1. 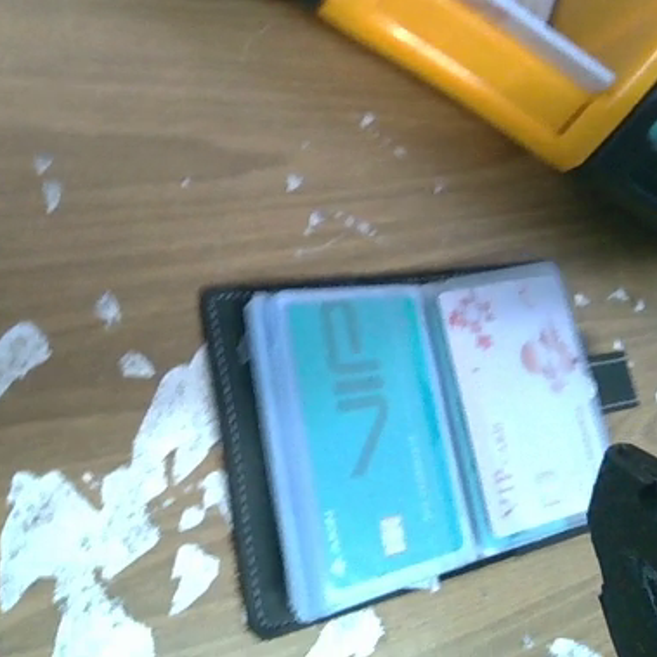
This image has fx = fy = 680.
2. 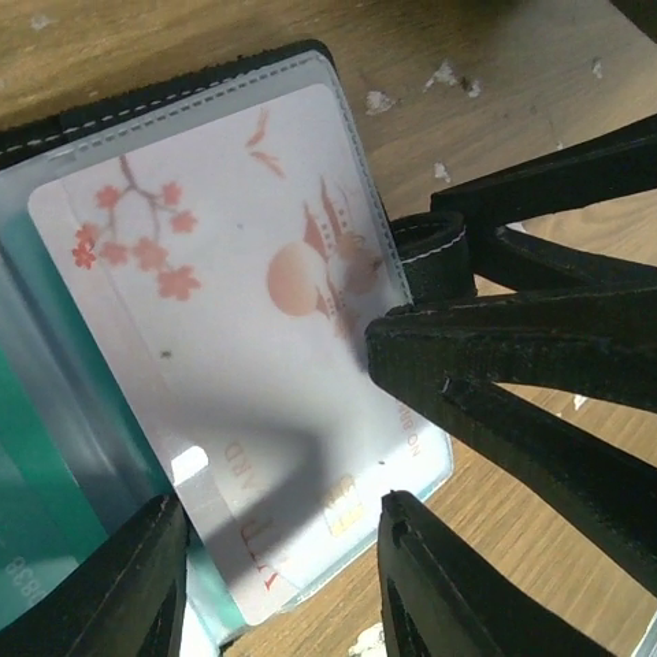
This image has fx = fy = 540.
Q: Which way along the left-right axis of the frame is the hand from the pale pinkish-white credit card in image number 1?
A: left
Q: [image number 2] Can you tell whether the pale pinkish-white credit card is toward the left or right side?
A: left
